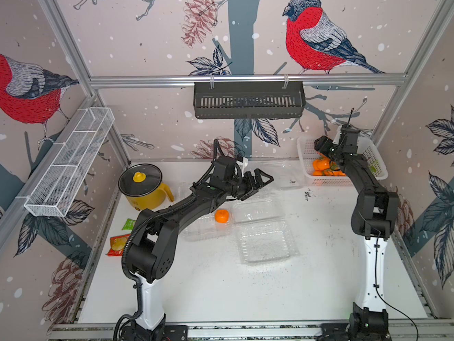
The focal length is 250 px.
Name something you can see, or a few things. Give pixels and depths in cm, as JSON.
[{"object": "black hanging wire basket", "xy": [280, 99], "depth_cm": 95.6}, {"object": "yellow pot with black lid", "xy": [142, 185], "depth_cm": 108.3}, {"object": "white wire mesh shelf", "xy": [95, 121], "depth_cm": 94.4}]
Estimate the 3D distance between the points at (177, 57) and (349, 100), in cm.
71.1
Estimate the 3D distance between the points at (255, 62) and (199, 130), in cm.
38.7
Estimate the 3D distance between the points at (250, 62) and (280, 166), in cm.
48.9
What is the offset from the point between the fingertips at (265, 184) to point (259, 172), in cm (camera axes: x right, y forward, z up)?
-2.8, -8.1, 4.3
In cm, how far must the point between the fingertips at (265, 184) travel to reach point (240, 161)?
12.4
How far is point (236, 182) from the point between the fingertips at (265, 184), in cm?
15.4
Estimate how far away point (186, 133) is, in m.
1.169
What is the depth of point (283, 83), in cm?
92.7
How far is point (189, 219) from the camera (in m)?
0.600
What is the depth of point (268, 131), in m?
1.171
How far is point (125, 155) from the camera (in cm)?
123.4
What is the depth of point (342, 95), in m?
1.031
